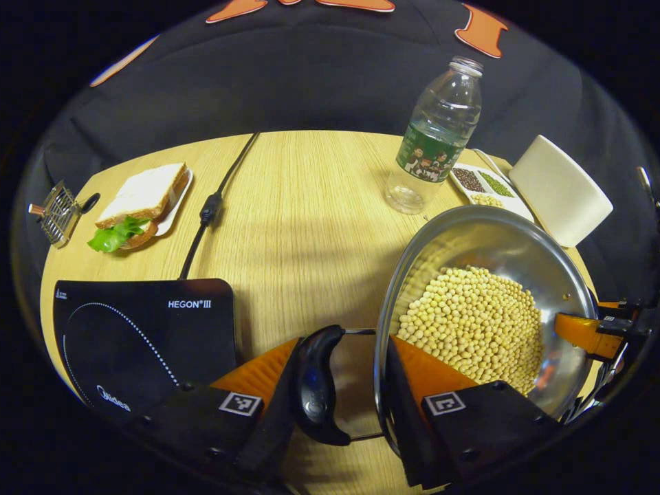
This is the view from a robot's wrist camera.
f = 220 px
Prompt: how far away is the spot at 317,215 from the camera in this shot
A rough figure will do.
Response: 216 millimeters

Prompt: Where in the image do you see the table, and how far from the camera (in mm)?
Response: 300,205, 222 millimeters

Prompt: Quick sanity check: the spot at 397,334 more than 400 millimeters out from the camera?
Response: no

